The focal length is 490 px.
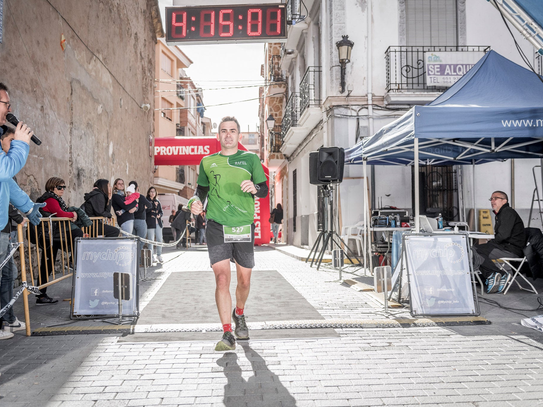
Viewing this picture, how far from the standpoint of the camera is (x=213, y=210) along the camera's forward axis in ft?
14.6

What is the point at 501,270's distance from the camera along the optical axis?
7.28 metres

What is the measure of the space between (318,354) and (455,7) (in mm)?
13196

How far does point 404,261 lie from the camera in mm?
6219

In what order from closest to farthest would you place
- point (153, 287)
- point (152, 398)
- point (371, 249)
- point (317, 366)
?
point (152, 398) < point (317, 366) < point (153, 287) < point (371, 249)

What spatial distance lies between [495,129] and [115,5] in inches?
525

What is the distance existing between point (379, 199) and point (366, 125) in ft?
6.80

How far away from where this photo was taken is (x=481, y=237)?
767cm

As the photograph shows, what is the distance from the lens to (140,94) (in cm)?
2000

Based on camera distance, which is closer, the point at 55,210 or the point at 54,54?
the point at 55,210

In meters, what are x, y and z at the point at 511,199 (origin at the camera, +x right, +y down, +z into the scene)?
(6.51, -0.10, 13.40)

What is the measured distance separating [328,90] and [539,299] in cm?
889

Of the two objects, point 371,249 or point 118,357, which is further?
point 371,249

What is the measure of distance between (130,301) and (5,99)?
2666 mm

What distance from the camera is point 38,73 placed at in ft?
30.6

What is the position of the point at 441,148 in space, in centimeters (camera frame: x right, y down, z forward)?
(343, -111, 994)

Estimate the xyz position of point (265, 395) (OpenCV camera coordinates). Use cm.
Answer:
(-4, 123, 314)

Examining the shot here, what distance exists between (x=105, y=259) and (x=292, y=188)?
57.2ft

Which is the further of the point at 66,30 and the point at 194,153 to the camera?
the point at 194,153

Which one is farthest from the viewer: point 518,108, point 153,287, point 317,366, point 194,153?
point 194,153

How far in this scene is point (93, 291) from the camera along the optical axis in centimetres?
545

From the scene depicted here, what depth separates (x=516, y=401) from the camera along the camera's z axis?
3045 mm

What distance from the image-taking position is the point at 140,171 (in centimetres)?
1950
